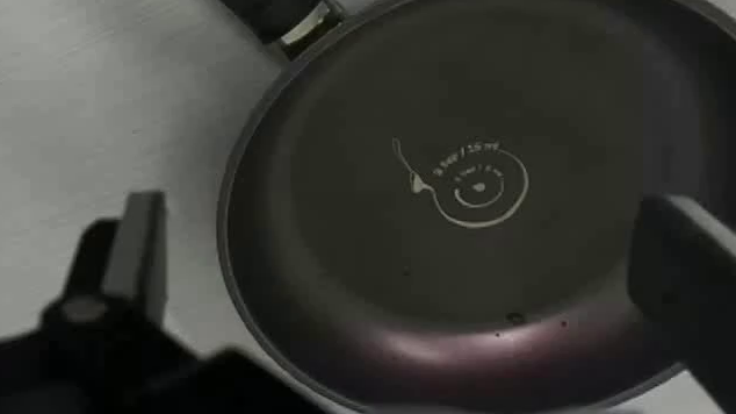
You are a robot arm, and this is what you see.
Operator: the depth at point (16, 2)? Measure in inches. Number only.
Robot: 17.9
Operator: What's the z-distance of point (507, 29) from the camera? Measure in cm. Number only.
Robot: 48.3
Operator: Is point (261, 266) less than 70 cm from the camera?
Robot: Yes.
